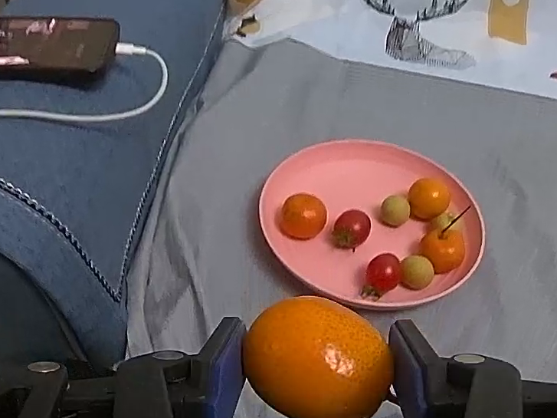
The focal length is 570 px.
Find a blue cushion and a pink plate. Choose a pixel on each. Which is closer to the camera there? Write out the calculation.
Blue cushion: pixel (53, 198), depth ≈ 32.5 cm
Pink plate: pixel (351, 174), depth ≈ 55.0 cm
Compare the depths: 32.5 < 55.0
Closer to the camera: blue cushion
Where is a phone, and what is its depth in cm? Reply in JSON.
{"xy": [40, 49], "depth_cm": 37.7}
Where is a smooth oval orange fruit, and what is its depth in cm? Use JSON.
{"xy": [317, 360], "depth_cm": 12.5}
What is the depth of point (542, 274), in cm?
49.1
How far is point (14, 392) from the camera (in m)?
0.084
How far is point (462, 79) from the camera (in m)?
0.721
